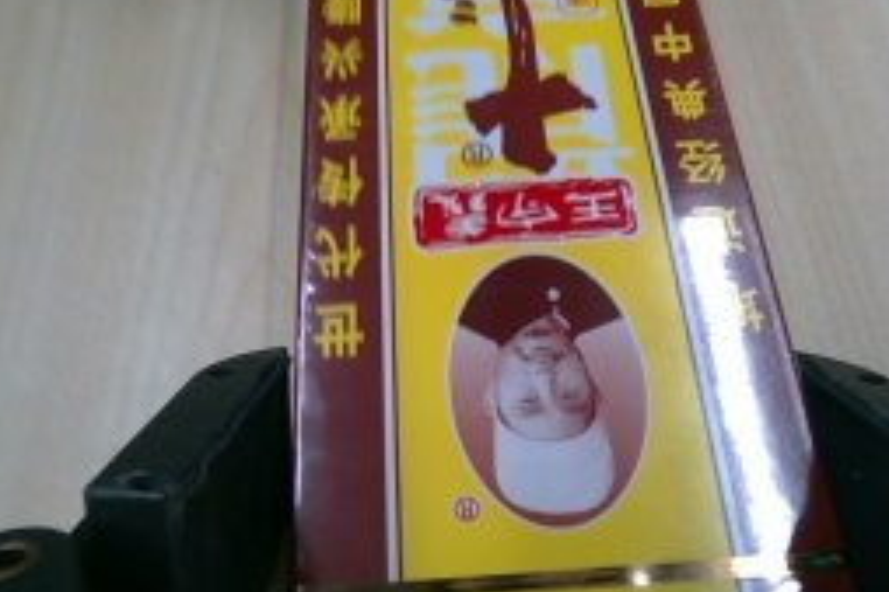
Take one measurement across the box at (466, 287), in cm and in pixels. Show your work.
Physical size ~ 5.2 cm
Edge pixels: (302, 287), (771, 287)
Size in the image = 771 - 302 = 469 px
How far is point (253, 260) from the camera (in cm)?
12.2
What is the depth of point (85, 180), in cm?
12.9
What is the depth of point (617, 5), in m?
0.10
